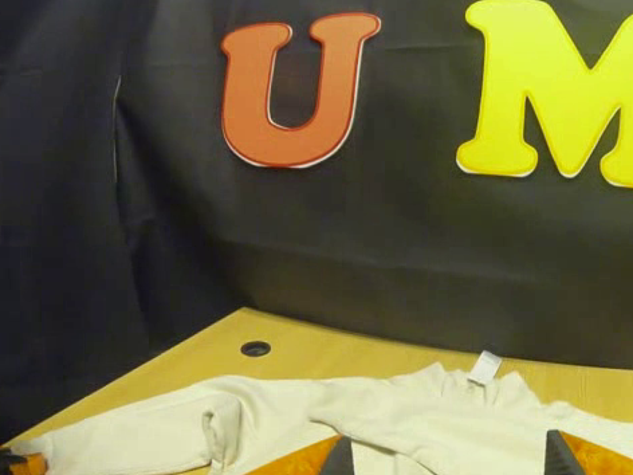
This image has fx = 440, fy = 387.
Judge whether point (492, 239) lies more than 10 in away from the camera.

Yes.

how far away is point (352, 110) from the camera in this shot

27 in.

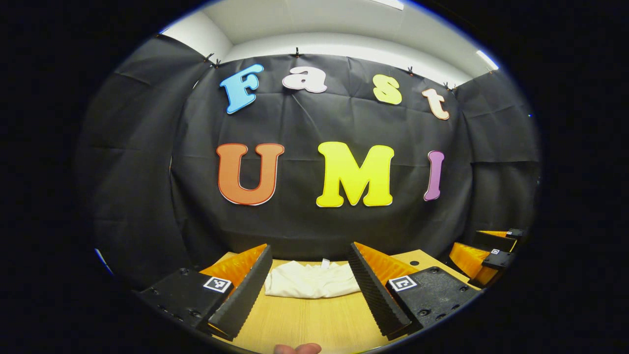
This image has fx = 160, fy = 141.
Judge whether the garment at pixel (312, 280) lies more than 7 in away from the camera.

Yes.

how far away is point (181, 164) from the camera in this shot

16 in.

